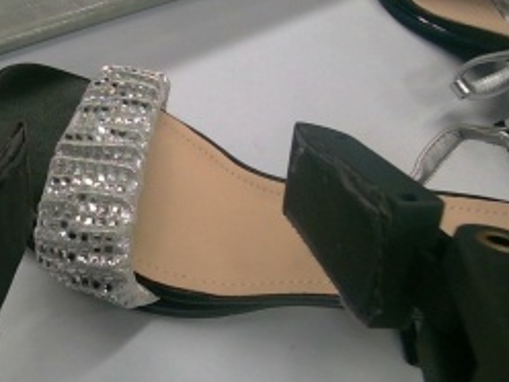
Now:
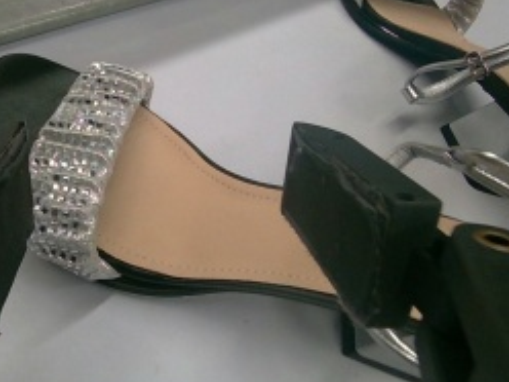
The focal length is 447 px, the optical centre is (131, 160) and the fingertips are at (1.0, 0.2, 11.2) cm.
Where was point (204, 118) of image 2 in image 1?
[234, 120]
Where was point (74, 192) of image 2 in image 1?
[103, 211]
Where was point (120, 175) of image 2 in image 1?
[149, 187]
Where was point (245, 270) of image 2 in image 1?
[298, 281]
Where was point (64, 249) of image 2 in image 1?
[97, 277]
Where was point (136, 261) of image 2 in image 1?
[175, 282]
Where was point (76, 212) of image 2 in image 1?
[109, 235]
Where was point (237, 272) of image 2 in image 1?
[289, 284]
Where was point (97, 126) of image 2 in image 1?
[119, 135]
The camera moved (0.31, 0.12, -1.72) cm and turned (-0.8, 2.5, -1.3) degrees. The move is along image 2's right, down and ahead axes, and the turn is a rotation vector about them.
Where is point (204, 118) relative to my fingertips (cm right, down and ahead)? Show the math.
Same point in image 1: (234, 120)
Lens distortion: small
Corrected for the turn = (234, 120) rotated by (0.8, -2.5, 1.3) degrees = (215, 116)
Shift in x = 215 − 204 = 11 px
Pixels from centre = 215 − 131 = 84 px
Depth = (focal length × move right − pixels from centre × move ahead) / shift = (447 × 0.31 − 84 × (-1.72)) / 11 = (138.57 − (-144.48)) / 11 = 283.05 / 11 = 25.7 cm
Right of the camera = (x − centre x) × depth / focal length = (204 − 131) × 25.7 / 447 = 4.2 cm
Down from the camera = (y − centre y) × depth / focal length = (118 − 160) × 25.7 / 447 = -2.4 cm
Offset = (right, down, depth) − fingertips = (4.2, -2.4, 25.7) − (1.0, 0.2, 11.2) = (3.2, -2.6, 14.5) cm
Between the fingers? no
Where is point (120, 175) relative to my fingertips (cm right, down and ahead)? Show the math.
Same point in image 1: (149, 187)
Lens distortion: small
Corrected for the turn = (149, 187) rotated by (0.8, -2.5, 1.3) degrees = (129, 181)
Shift in x = 129 − 120 = 9 px, too small to triangulate
Estimated depth ≈ 18.6 cm
Right of the camera = (x − centre x) × depth / focal length = (120 − 131) × 18.6 / 447 = -0.5 cm
Down from the camera = (y − centre y) × depth / focal length = (175 − 160) × 18.6 / 447 = 0.6 cm
Offset = (right, down, depth) − fingertips = (-0.5, 0.6, 18.6) − (1.0, 0.2, 11.2) = (-1.5, 0.4, 7.4) cm
Between the fingers? no
